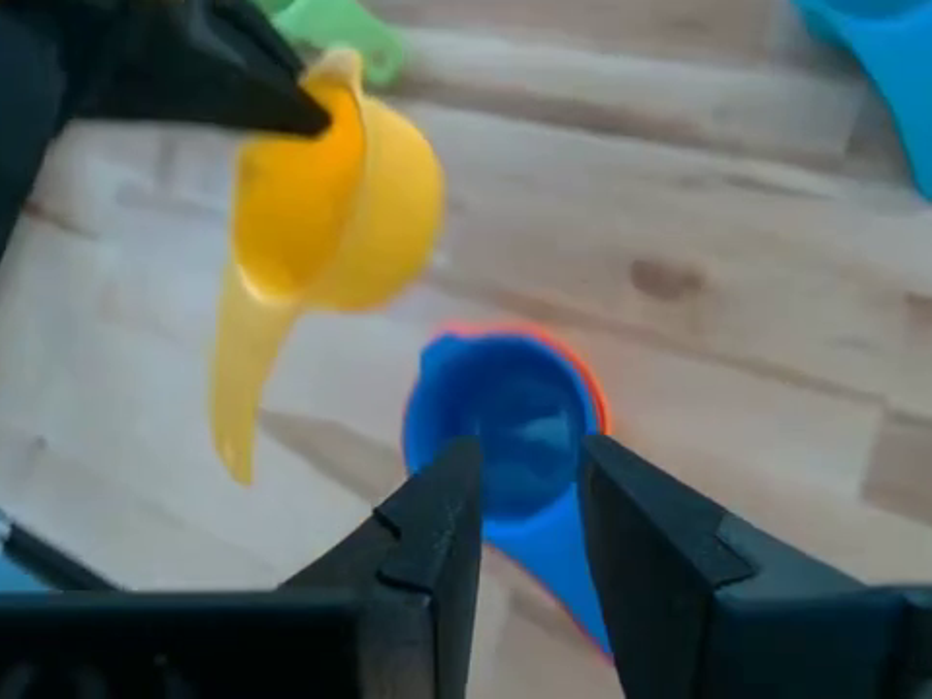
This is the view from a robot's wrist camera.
Question: Report the distance the blue cup located at column 499, row 428 lies ahead of the fingertips along the gripper's heading. (Unit: inches)
Answer: ~6.3 inches.

